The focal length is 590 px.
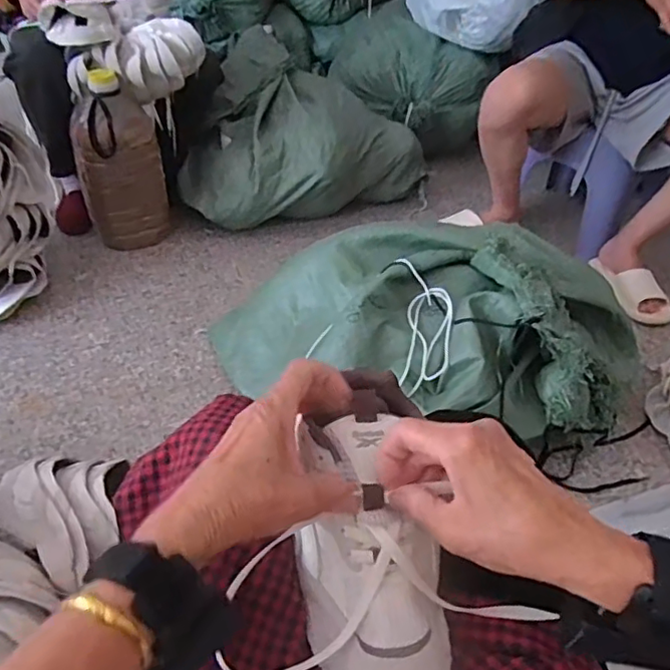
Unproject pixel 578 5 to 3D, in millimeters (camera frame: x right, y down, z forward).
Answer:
(550, -746, 1345)

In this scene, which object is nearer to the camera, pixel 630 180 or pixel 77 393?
pixel 77 393

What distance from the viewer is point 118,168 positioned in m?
1.357

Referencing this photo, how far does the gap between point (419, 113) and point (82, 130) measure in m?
1.061

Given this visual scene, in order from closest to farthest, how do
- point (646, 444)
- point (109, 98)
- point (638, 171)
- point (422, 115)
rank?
point (646, 444), point (109, 98), point (638, 171), point (422, 115)

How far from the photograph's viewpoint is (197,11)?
7.942 ft

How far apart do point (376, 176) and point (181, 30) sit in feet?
2.175

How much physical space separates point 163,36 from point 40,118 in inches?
14.79

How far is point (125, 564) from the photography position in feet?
0.976

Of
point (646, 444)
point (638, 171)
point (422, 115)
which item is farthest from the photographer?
point (422, 115)

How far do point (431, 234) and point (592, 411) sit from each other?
419 mm

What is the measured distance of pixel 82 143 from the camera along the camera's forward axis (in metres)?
1.322

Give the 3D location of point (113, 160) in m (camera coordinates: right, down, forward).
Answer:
(-0.499, -0.392, 1.341)

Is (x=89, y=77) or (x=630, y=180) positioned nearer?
(x=89, y=77)

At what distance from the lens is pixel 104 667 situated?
0.897 feet

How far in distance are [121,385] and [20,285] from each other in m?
0.331

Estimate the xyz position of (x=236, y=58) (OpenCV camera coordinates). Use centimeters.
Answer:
(-27.6, -77.1, 166.0)

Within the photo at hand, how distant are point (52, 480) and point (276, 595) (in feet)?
1.637

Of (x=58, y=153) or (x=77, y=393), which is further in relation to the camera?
(x=58, y=153)

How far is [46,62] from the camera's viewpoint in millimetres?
1317

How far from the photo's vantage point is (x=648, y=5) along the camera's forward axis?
1.217 metres

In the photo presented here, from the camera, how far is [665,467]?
1047 millimetres

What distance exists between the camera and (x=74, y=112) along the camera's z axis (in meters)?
1.342
